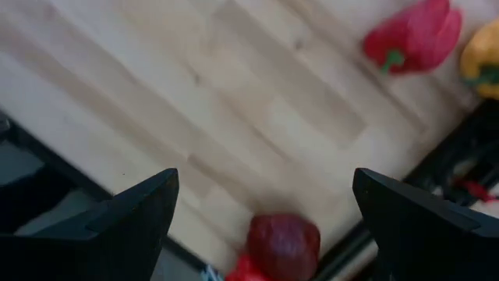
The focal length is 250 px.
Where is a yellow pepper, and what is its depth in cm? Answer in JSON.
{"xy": [480, 53], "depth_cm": 25.4}
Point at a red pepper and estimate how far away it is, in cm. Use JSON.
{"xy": [409, 44], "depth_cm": 23.0}
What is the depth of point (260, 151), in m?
0.312
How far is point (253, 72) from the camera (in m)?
0.291
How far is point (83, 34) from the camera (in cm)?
28.5
